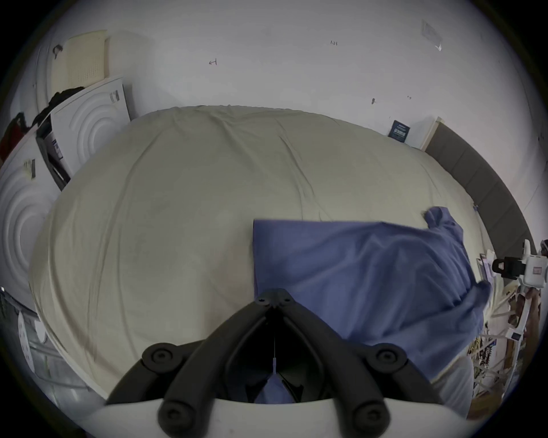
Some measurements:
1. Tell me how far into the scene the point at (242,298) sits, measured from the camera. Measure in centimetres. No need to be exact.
18 centimetres
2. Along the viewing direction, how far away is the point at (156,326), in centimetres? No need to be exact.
14 centimetres
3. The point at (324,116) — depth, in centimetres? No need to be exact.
76 centimetres
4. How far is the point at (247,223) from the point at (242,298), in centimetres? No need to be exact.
12 centimetres
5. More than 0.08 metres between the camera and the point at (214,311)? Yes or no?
Yes
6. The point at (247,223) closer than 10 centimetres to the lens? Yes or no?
No
